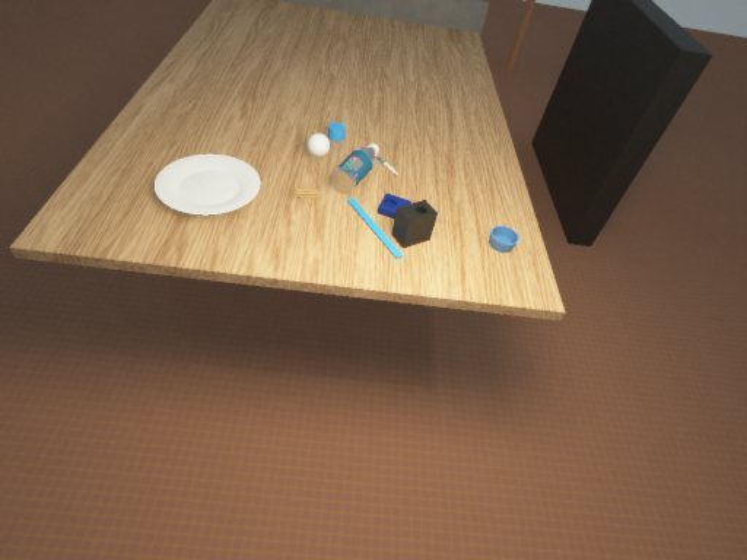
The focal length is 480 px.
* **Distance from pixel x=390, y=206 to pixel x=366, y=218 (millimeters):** 68
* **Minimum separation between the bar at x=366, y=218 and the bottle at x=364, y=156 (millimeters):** 13
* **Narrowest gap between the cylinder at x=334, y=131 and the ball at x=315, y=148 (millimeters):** 55
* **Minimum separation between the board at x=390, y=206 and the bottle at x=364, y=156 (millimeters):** 67
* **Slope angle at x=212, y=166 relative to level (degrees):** 13
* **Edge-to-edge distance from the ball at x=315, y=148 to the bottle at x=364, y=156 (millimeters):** 60
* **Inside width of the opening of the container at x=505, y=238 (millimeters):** 55
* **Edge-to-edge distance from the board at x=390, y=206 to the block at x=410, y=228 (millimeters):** 27
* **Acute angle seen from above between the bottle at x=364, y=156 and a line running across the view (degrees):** 65
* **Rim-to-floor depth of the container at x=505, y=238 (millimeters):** 23
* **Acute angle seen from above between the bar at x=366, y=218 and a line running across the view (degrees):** 58
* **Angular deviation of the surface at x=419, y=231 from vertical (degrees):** 0
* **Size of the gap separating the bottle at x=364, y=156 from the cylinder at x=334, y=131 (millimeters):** 93
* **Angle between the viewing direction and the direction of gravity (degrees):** 44
